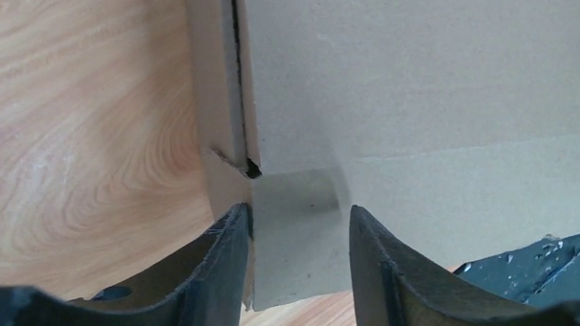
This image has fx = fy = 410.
**Does the TCP fall short of the box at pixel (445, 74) after 70 millimeters along its heading?**
No

**State the lateral offset of the box with respect to the gripper tips.**
Right 58 millimeters

